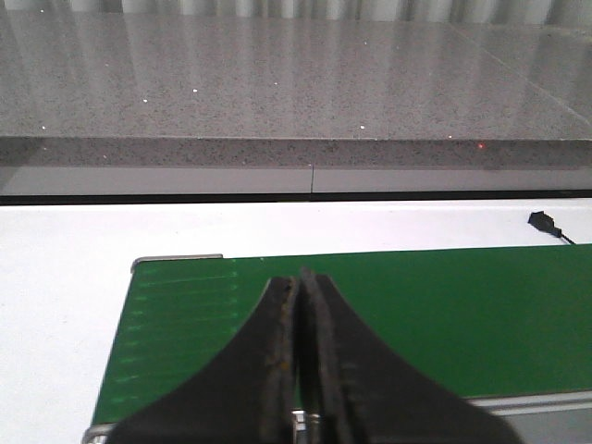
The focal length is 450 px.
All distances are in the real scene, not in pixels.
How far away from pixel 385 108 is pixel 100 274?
1.401 feet

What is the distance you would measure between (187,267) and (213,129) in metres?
0.228

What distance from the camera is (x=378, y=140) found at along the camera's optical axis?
0.566 metres

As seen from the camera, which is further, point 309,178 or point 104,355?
point 309,178

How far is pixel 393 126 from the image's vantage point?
0.597 m

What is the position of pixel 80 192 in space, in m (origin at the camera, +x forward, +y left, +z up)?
(0.593, 0.281, 0.011)

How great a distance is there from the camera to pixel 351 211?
60.0cm

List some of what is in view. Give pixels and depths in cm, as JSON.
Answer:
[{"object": "belt", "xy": [445, 314], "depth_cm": 36.5}]

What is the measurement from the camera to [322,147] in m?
0.568

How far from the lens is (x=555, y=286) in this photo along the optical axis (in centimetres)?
39.4

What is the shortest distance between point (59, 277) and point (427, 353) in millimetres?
375

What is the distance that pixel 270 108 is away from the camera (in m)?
0.633

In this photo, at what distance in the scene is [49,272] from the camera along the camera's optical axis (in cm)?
48.4

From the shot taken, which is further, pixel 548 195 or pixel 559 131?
pixel 548 195

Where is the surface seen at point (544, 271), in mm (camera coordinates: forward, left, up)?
(410, -222, -63)

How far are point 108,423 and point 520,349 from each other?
0.287 meters

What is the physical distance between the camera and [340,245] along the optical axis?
541mm

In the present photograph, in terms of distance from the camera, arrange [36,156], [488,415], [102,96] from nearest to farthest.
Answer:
[488,415] → [36,156] → [102,96]
